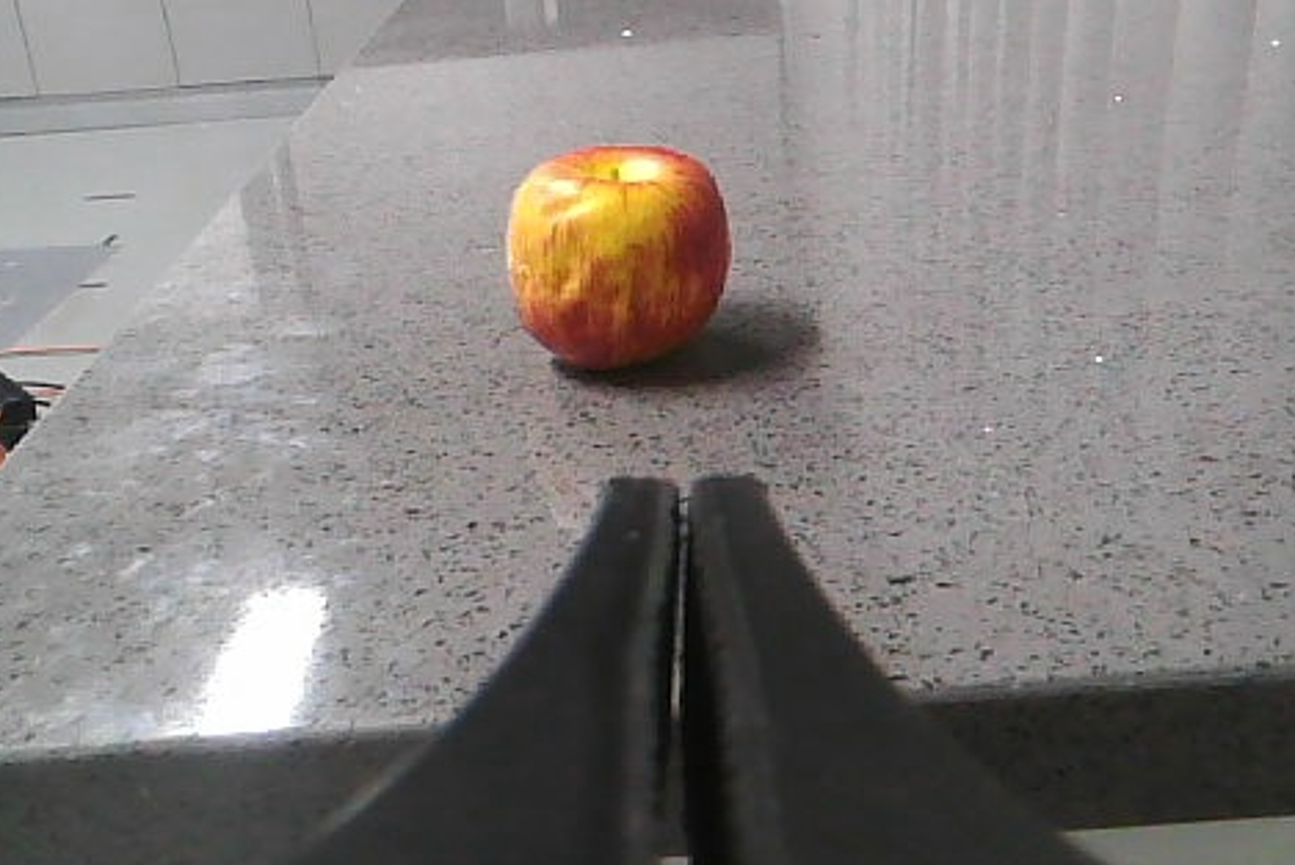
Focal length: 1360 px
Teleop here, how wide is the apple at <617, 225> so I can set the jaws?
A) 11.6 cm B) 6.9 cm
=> B) 6.9 cm
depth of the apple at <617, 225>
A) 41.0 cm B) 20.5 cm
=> A) 41.0 cm
